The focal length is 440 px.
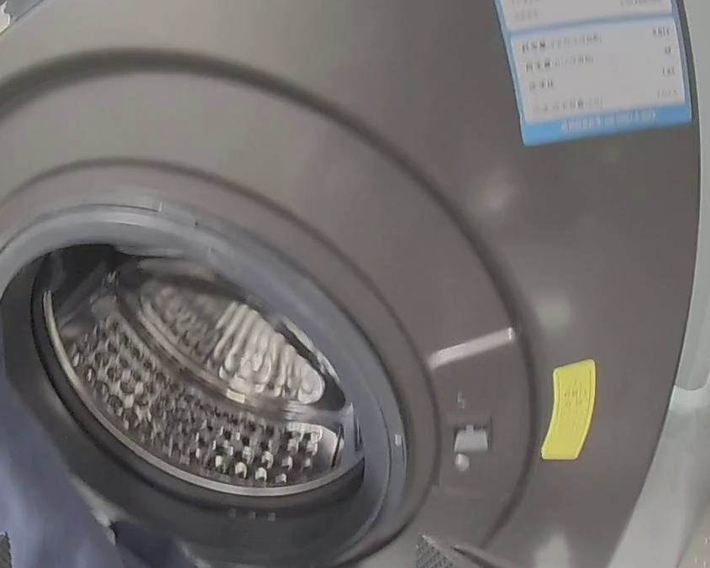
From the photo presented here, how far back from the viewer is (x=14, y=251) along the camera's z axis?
20.2 cm

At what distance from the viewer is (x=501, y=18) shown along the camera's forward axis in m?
0.137

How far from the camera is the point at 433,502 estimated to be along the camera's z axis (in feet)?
0.806

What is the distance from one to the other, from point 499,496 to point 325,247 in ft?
0.548

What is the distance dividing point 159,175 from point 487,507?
0.248 m

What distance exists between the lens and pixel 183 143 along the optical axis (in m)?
0.173

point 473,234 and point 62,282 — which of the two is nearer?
point 473,234

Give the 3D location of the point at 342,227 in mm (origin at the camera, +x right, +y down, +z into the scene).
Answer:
(-5, -23, 183)

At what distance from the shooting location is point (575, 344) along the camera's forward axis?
7.33 inches

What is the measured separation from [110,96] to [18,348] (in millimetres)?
244

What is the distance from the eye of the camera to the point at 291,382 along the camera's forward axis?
578mm

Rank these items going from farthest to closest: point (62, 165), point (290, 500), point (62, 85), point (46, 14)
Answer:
1. point (290, 500)
2. point (62, 165)
3. point (62, 85)
4. point (46, 14)

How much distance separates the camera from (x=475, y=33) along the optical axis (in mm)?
140

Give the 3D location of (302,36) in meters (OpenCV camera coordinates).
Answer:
(-0.014, -0.087, 0.145)

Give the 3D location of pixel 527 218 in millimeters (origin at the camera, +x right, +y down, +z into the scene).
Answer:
(65, -24, 167)

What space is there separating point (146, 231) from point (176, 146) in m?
0.044

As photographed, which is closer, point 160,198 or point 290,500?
point 160,198

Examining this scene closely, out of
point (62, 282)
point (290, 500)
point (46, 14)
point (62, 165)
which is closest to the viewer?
point (46, 14)

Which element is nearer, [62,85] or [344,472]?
[62,85]

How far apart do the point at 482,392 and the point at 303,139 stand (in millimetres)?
138

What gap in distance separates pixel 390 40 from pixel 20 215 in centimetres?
21.1

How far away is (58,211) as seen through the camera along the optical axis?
191mm

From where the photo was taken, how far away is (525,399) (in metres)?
0.203
